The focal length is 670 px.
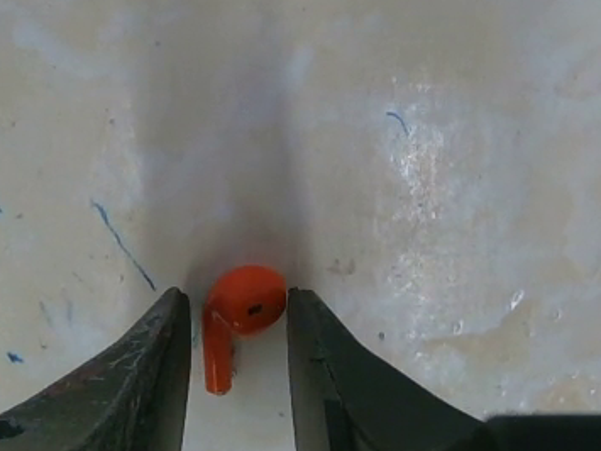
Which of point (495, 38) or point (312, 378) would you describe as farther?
point (495, 38)

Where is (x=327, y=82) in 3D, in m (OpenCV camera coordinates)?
(0.006, -0.030, 0.139)

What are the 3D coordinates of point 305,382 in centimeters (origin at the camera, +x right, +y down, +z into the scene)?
(0.1, 2.5, 10.7)

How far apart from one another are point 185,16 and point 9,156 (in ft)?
0.159

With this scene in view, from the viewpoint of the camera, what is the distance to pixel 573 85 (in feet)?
0.469

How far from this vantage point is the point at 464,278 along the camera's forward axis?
0.154 meters

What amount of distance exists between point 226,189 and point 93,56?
0.128ft

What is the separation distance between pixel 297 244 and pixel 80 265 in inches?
1.93

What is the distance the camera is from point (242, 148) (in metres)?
0.142

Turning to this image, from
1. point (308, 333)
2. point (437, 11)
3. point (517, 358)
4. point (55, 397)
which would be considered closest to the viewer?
point (55, 397)

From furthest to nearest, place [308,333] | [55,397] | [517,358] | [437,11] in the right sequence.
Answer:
1. [517,358]
2. [437,11]
3. [308,333]
4. [55,397]

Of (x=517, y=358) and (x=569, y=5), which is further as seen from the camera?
(x=517, y=358)

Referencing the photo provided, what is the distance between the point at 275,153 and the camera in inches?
5.62

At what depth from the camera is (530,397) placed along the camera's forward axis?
164mm

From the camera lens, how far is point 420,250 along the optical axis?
0.151 m

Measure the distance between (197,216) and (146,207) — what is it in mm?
11

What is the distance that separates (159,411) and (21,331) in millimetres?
73

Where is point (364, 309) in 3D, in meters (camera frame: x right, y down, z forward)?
(0.015, 0.019, 0.154)

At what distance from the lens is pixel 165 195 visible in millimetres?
144

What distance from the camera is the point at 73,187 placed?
0.142 metres

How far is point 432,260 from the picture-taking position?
5.99 inches

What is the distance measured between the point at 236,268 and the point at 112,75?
0.049 metres

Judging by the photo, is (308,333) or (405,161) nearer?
(308,333)
